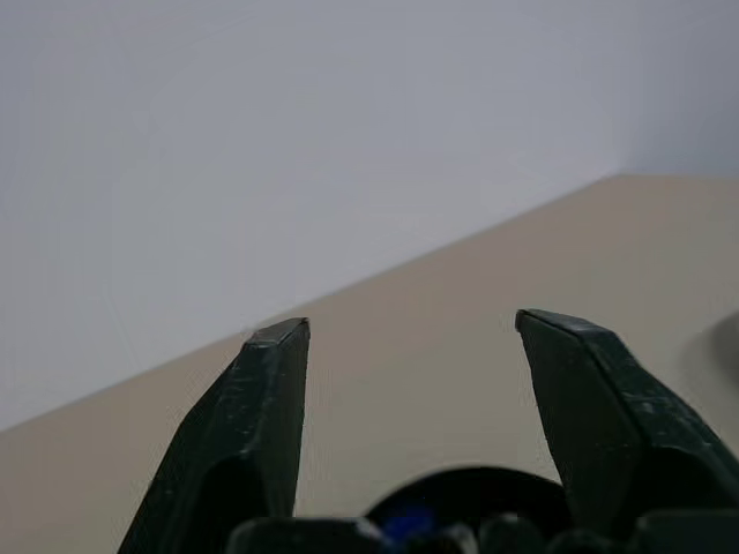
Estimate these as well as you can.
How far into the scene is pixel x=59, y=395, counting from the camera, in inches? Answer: Estimated at 20.3 in.
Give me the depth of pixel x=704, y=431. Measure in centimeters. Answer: It's roughly 6.0 cm from the lens.
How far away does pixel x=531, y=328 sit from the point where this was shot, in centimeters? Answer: Close to 9.6 cm.
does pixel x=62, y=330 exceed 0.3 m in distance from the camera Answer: yes
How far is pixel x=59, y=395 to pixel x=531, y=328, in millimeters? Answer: 586 mm or so.
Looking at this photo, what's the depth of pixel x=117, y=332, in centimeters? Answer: Approximately 52.4 cm.
